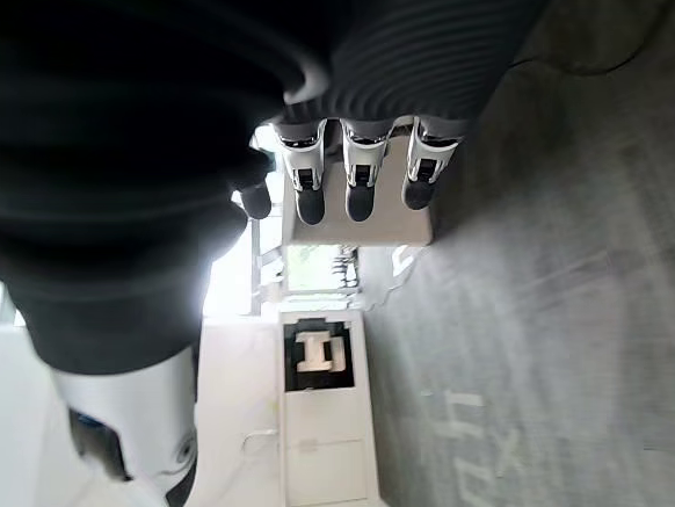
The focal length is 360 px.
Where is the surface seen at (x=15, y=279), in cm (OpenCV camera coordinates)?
(-4.7, 0.4, 5.2)

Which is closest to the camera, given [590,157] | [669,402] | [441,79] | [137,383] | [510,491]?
[137,383]

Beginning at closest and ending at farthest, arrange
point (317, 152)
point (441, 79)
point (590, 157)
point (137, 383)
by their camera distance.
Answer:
point (137, 383) < point (441, 79) < point (317, 152) < point (590, 157)

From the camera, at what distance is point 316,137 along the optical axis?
0.446 feet

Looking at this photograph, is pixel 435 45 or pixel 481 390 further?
pixel 481 390

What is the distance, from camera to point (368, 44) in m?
0.071

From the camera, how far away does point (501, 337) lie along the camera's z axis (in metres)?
1.193

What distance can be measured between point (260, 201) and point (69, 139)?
150mm

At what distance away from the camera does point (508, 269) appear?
1159 mm

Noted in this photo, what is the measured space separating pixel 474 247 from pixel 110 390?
1400 mm

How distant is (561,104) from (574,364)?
649 millimetres

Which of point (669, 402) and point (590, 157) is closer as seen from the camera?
point (669, 402)

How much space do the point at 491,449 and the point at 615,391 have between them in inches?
23.37

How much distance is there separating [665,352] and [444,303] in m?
0.896

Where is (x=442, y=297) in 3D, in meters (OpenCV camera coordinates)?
(0.460, 0.197, 1.605)

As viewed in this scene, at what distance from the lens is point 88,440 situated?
0.063 m

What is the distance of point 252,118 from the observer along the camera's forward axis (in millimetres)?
65

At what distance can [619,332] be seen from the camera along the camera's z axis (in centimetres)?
79.1

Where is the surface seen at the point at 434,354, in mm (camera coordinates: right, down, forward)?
(449, 472, 1689)

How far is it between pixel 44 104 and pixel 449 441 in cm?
179.4

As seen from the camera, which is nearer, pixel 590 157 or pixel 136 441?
pixel 136 441

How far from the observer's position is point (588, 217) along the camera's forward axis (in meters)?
0.872

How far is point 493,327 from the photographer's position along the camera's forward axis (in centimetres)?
123.9
